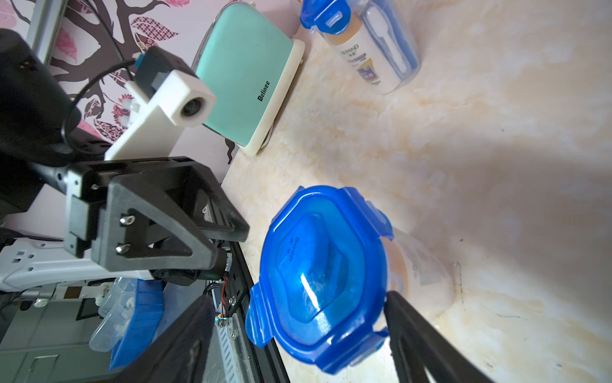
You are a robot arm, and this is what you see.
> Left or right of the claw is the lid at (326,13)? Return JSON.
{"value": "right"}
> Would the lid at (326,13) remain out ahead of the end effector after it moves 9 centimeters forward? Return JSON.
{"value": true}
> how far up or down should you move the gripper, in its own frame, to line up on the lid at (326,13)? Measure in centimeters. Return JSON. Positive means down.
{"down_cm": -13.2}
